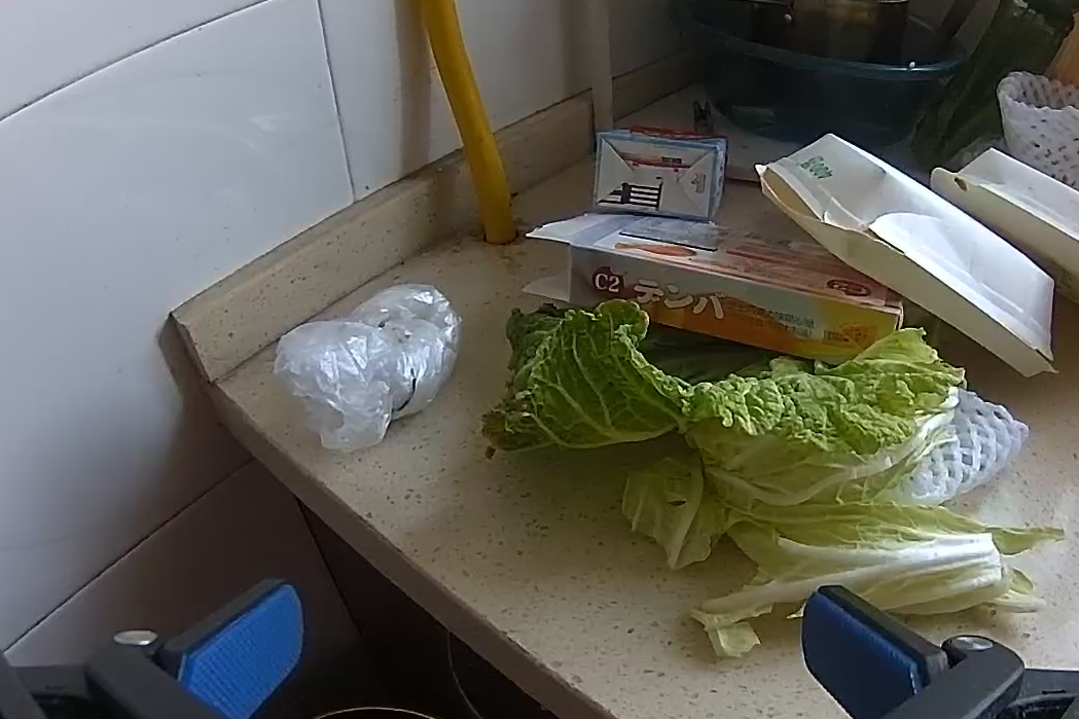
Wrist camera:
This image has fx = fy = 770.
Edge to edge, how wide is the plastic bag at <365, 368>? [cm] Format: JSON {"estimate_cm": 5.0}
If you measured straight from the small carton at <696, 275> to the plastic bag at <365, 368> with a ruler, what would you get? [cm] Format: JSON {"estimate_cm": 14.1}
